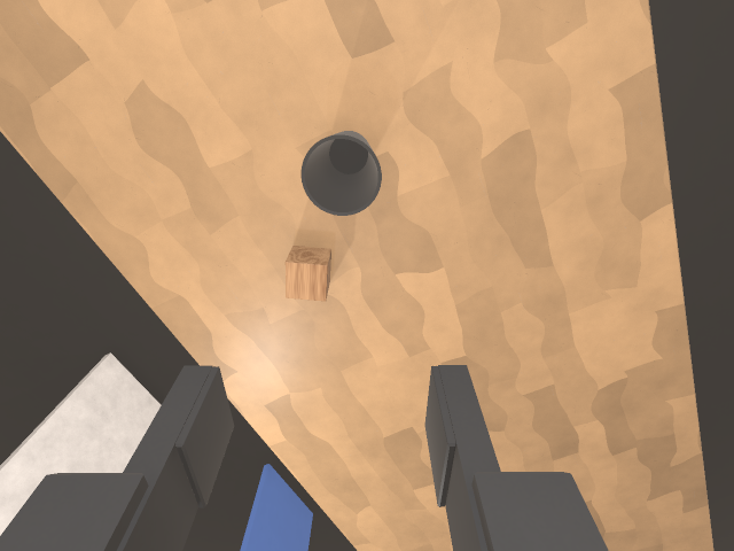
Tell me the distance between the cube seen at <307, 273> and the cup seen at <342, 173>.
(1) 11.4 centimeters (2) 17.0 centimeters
(1) 11.4 centimeters
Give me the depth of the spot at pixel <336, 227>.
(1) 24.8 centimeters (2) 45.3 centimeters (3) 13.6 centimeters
(2) 45.3 centimeters
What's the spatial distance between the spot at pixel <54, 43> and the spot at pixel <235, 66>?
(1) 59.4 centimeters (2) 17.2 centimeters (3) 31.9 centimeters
(2) 17.2 centimeters
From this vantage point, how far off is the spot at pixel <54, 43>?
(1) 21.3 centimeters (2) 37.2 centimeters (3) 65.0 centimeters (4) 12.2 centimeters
(2) 37.2 centimeters
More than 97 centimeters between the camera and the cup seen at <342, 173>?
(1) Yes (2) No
(2) No
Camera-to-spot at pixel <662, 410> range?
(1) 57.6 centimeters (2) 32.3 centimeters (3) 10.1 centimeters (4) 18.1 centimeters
(1) 57.6 centimeters
